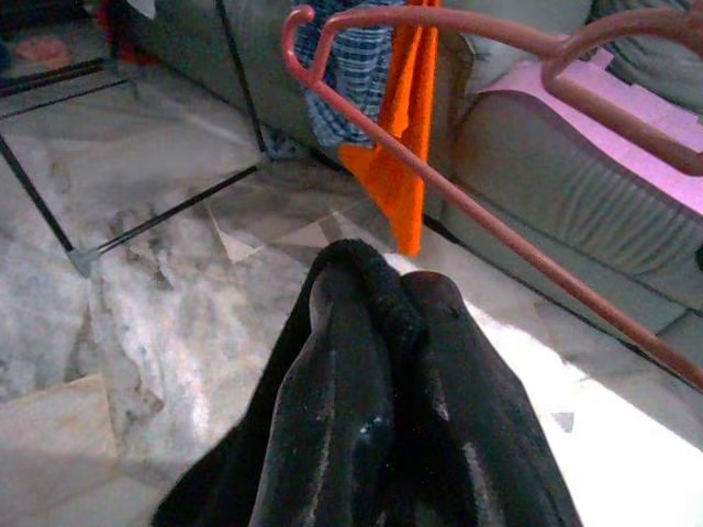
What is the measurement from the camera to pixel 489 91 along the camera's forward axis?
2.521 ft

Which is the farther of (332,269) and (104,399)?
(104,399)

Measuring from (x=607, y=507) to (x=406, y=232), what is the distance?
56.7 centimetres

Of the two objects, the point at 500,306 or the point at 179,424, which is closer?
the point at 179,424

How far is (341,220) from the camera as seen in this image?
1089mm

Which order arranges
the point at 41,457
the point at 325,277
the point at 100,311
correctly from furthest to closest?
the point at 100,311
the point at 41,457
the point at 325,277

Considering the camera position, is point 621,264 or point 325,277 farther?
point 621,264

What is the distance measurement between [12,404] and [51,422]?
0.074 m

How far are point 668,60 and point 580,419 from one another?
0.798 meters

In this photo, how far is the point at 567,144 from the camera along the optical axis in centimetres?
72.4

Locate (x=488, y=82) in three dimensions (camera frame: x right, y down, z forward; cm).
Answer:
(23.4, -31.2, 77.9)

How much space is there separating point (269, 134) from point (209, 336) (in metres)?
0.638

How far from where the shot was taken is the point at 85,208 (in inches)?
39.54

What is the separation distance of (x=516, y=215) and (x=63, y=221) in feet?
3.147

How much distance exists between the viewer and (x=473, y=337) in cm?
7.0

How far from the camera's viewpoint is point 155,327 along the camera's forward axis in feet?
2.728

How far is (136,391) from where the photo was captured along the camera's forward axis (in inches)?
29.42

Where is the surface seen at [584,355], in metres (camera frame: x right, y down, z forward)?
(0.484, 0.199, 0.933)

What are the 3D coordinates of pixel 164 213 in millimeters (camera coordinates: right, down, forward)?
(-430, -107, 1007)

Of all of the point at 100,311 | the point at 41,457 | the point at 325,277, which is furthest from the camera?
the point at 100,311

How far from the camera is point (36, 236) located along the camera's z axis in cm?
93.7

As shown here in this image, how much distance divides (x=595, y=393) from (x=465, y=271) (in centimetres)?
36.4

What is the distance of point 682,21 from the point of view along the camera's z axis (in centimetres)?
15.2
